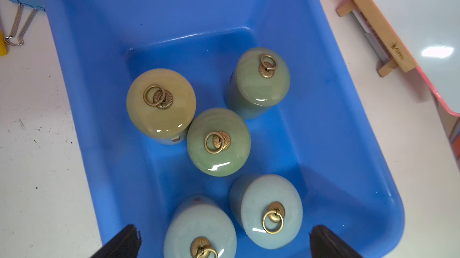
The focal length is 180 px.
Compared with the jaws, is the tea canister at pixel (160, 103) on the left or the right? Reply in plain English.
Relative to my fingers, the tea canister at pixel (160, 103) is on my left.
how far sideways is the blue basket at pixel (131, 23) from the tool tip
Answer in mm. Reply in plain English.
To line the gripper up with the blue basket at pixel (131, 23), it needs to move 137 millimeters left.
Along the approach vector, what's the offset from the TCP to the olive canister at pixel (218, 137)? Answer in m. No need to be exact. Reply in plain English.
Ignoring sideways offset, the olive canister at pixel (218, 137) is ahead of the fingertips along the approach axis by 0.13 meters.
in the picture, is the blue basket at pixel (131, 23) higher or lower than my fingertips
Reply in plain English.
The blue basket at pixel (131, 23) is higher in the picture.
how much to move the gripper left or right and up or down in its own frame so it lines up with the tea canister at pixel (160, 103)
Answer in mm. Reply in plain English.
In the gripper's frame, pointing the fingers straight at the tea canister at pixel (160, 103) calls for a shift of 71 millimeters left and 23 millimeters up.
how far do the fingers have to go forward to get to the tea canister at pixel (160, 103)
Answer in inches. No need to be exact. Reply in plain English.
Projected onto the approach axis, the distance from the fingertips to the tea canister at pixel (160, 103) comes to 5 inches.
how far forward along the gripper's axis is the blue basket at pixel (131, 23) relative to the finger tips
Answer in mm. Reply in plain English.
In the pointing direction, the distance still to close between the jaws and the blue basket at pixel (131, 23) is 247 millimeters.
